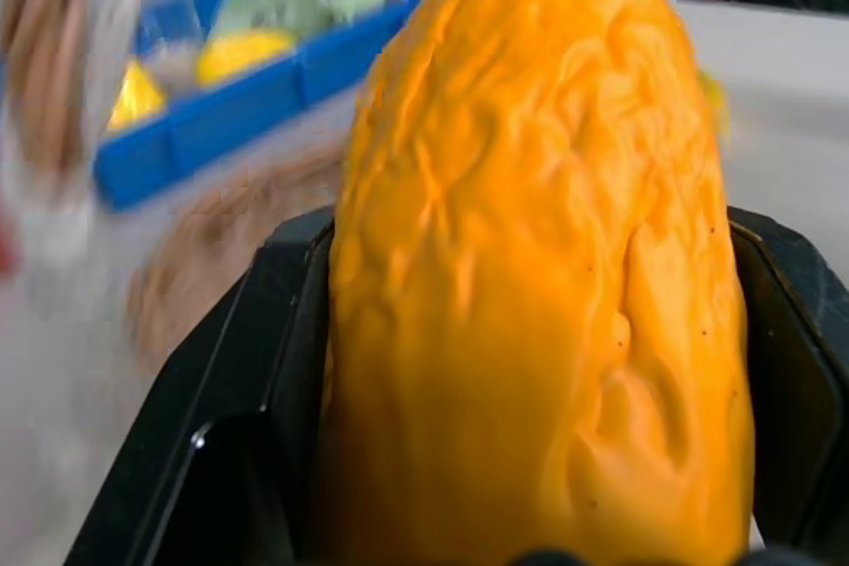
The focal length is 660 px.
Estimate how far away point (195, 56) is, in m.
0.586
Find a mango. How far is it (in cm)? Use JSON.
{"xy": [538, 272], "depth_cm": 6.2}
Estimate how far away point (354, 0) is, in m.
0.568
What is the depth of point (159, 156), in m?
0.450
